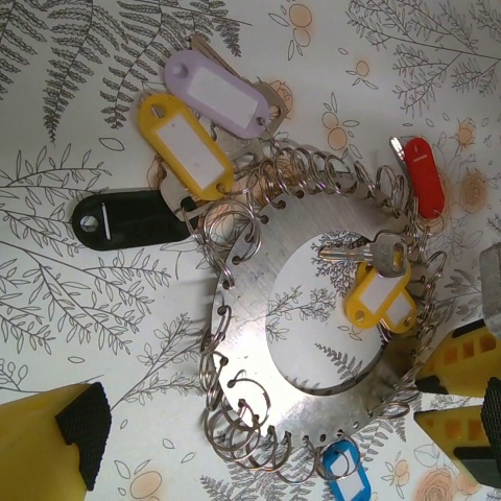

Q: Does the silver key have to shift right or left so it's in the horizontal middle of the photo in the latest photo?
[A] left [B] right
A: [A] left
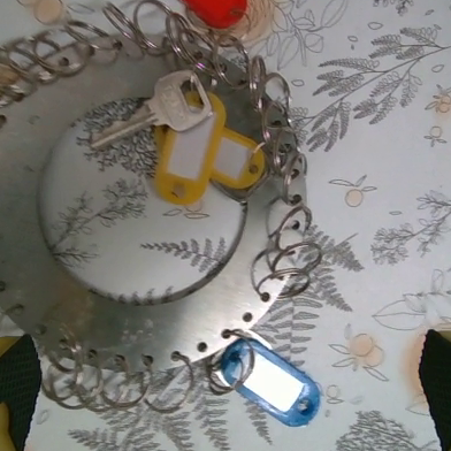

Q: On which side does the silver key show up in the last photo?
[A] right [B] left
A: [B] left
